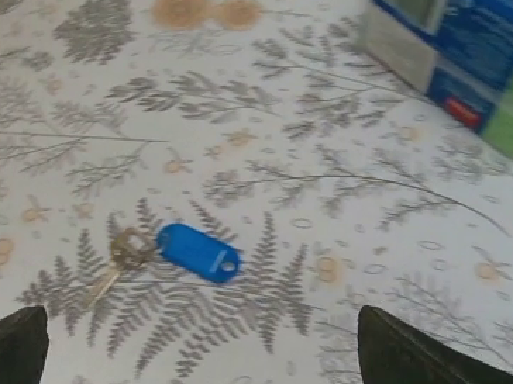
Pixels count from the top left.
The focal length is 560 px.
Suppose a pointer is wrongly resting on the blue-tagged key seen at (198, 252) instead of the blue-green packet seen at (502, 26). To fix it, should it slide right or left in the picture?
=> right
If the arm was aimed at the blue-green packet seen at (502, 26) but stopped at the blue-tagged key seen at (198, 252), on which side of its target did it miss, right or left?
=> left
